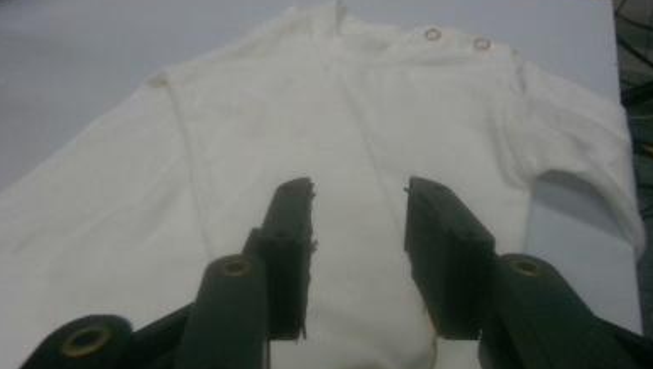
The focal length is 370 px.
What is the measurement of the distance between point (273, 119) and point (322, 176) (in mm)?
62

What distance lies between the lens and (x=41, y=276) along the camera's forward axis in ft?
0.571

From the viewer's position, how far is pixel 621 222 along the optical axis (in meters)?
0.179

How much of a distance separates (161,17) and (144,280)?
0.293 m

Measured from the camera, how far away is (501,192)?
0.196 meters

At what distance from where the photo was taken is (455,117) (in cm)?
23.5

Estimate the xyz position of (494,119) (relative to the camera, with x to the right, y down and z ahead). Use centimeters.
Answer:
(10.3, -4.0, 22.5)

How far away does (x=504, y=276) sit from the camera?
0.066m

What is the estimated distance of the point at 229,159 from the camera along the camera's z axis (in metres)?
0.221

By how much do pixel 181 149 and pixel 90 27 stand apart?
22.5 centimetres

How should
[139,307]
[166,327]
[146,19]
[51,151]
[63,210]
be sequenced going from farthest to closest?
[146,19] > [51,151] > [63,210] > [139,307] > [166,327]

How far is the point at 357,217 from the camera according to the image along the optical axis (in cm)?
18.9

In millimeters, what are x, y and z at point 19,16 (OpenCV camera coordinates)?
(-315, -173, 373)

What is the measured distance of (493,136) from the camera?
21.9 centimetres

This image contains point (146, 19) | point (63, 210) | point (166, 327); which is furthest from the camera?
point (146, 19)

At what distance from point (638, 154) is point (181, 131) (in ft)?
4.535

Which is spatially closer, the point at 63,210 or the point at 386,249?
the point at 386,249

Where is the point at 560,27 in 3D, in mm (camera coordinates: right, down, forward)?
(203, -136, 316)

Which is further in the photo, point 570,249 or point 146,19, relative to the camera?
point 146,19

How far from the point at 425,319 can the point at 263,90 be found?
18.7cm

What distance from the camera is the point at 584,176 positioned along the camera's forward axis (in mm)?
183

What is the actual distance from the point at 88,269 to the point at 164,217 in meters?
0.042

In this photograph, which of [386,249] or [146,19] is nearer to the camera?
[386,249]
